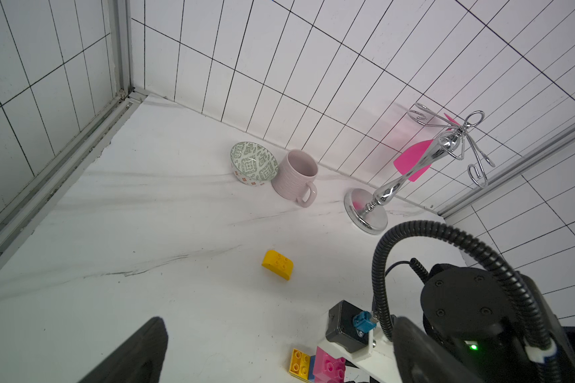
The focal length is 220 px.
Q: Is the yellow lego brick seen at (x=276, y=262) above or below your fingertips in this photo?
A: above
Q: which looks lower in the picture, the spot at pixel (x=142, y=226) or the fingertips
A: the fingertips
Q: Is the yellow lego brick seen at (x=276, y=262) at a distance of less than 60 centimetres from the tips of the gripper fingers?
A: yes
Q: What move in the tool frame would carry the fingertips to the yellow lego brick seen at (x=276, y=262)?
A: right by 0.2 centimetres, down by 21.3 centimetres and forward by 28.1 centimetres
